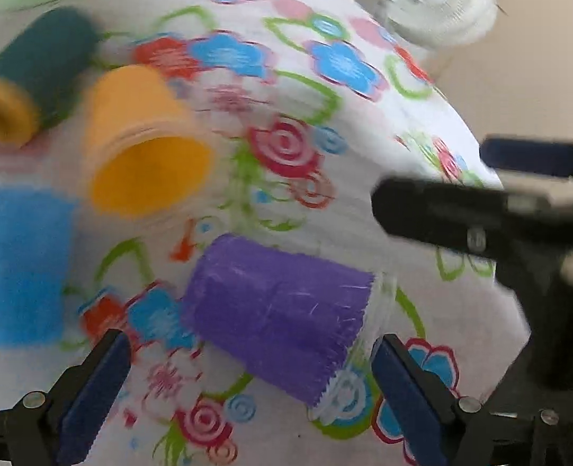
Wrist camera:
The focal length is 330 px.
<question>Depth to point (490, 304), please.
1) 0.05 m 2) 0.15 m 3) 0.09 m 4) 0.24 m</question>
<answer>4</answer>
<question>Tell me the distance from the camera to point (23, 70).
1) 0.23 m 2) 0.08 m 3) 0.13 m</question>
<answer>3</answer>
<question>How far away from the viewer does point (439, 440) sit?
1) 0.06 m 2) 0.11 m</question>
<answer>1</answer>
<question>Can you see whether point (470, 134) or point (240, 70) is farther from the camera?
1) point (240, 70) 2) point (470, 134)</question>
<answer>2</answer>
<question>Point (206, 88) farther than point (223, 355) by?
1) 0.06 m 2) 0.09 m 3) 0.13 m</question>
<answer>1</answer>
